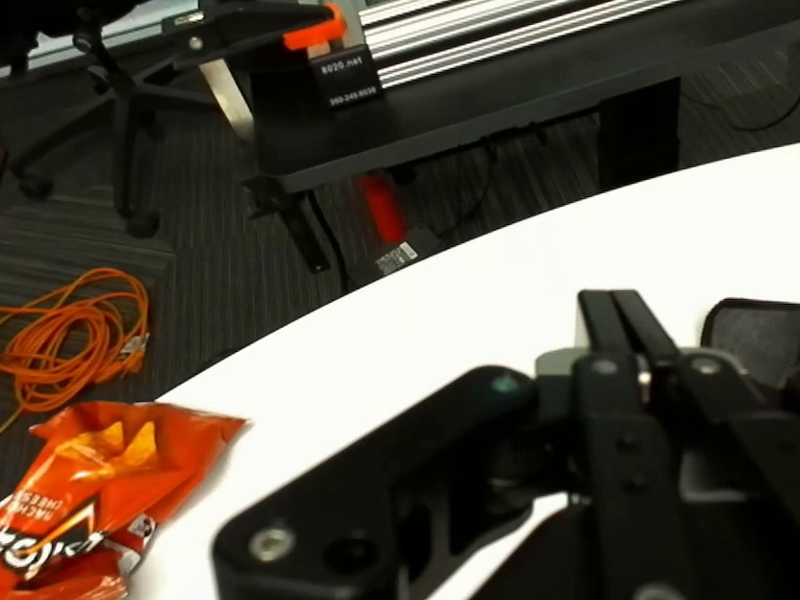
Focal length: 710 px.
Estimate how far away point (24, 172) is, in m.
1.736
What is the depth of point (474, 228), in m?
1.463
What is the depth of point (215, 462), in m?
0.411
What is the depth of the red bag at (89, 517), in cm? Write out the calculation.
True size ≈ 8.1 cm
Opposite edges: (27, 471), (142, 556)
Apparent size = √((142 − 27)² + (556 − 471)²) = 143 px
Depth = focal length × true size ÷ apparent size = 710 × 8.1 ÷ 143 = 40.2 cm
